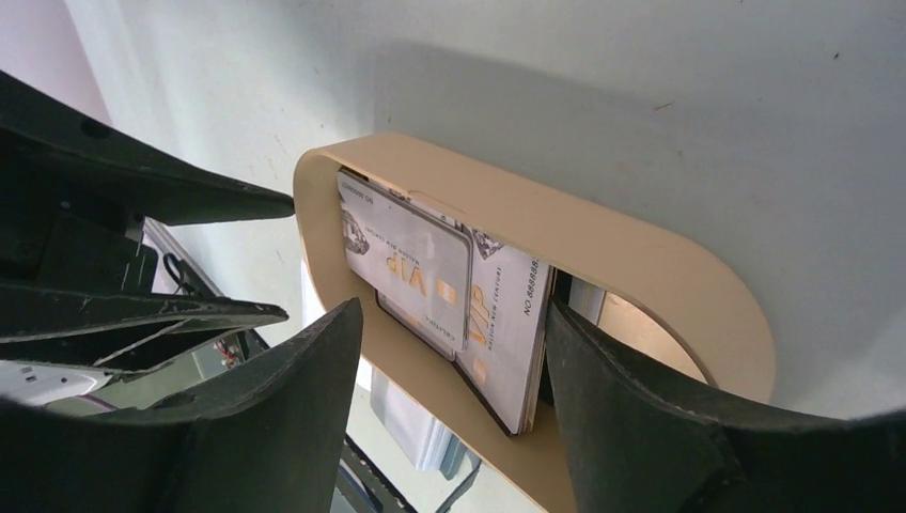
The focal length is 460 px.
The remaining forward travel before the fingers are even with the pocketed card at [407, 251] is 0.041 metres.
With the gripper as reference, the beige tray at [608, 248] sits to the right.
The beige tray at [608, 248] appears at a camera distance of 0.119 metres.
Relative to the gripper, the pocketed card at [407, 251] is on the left.
